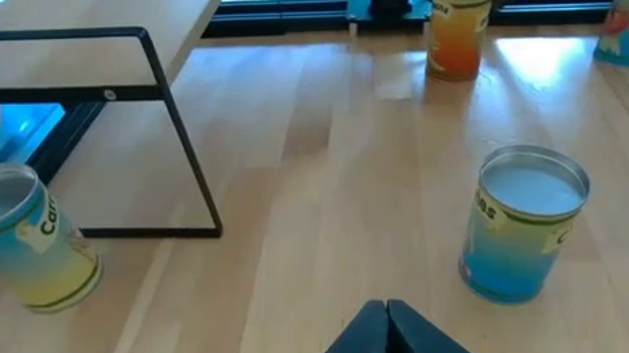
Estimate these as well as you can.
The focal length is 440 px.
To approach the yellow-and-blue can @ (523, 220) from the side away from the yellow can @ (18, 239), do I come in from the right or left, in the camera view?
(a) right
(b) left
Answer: (a) right
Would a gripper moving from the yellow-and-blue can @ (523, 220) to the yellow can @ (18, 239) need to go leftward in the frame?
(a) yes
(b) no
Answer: (a) yes
